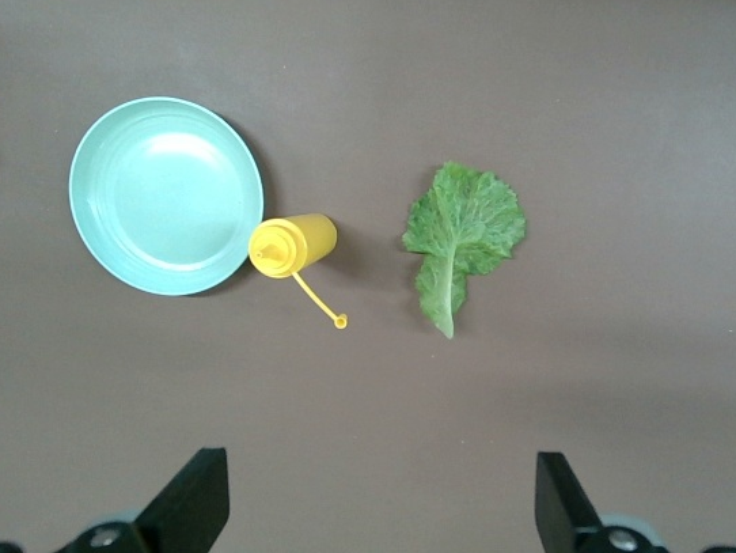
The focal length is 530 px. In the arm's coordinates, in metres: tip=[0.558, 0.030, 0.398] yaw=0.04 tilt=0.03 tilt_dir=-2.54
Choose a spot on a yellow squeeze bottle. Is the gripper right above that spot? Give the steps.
Yellow squeeze bottle: pixel (284, 243)
Where the gripper would land: (418, 281)
Offset right in the picture ≈ -0.098 m
Offset up in the picture ≈ 0.050 m
Picture right, in the arm's axes = (cos(yaw), sin(yaw)) = (cos(0.04), sin(0.04)) = (0.999, 0.040)
Picture up, in the arm's axes = (-sin(yaw), cos(yaw)) = (-0.040, 0.999)
Move = offset right × picture right + offset up × picture up = -0.098 × (0.999, 0.040) + 0.050 × (-0.040, 0.999) = (-0.100, 0.046) m
Target = tip + move = (0.558, 0.030) + (-0.100, 0.046) = (0.458, 0.076) m
Length of the move = √((-0.100)² + 0.046²) = 0.110 m
Lined up (within 0.02 m)? 0.110 ≥ 0.02, so no
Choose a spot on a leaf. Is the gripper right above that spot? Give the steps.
Leaf: pixel (467, 223)
Where the gripper would land: (418, 281)
Offset right in the picture ≈ 0.051 m
Offset up in the picture ≈ 0.058 m
Picture right, in the arm's axes = (cos(yaw), sin(yaw)) = (cos(0.04), sin(0.04)) = (0.999, 0.040)
Picture up, in the arm's axes = (-sin(yaw), cos(yaw)) = (-0.040, 0.999)
Move = offset right × picture right + offset up × picture up = 0.051 × (0.999, 0.040) + 0.058 × (-0.040, 0.999) = (0.049, 0.060) m
Target = tip + move = (0.558, 0.030) + (0.049, 0.060) = (0.607, 0.090) m
Length of the move = √(0.049² + 0.060²) = 0.077 m
Lined up (within 0.02 m)? 0.077 ≥ 0.02, so no
